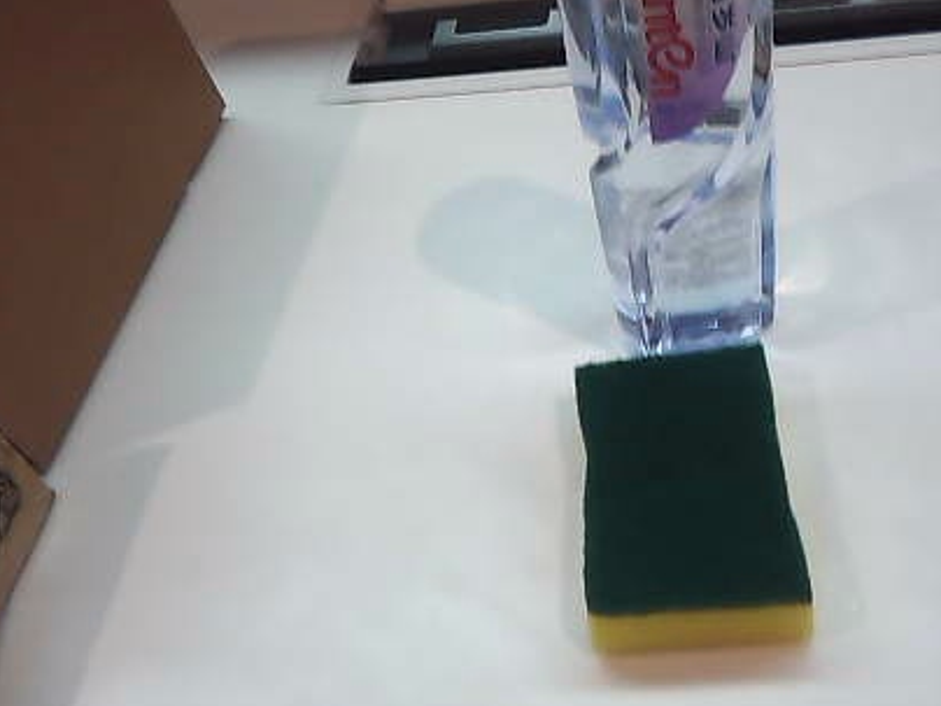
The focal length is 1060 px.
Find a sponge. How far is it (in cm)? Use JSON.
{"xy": [697, 562], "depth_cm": 33.2}
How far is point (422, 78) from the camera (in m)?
0.565
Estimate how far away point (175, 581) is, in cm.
40.0
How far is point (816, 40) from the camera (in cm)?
52.0
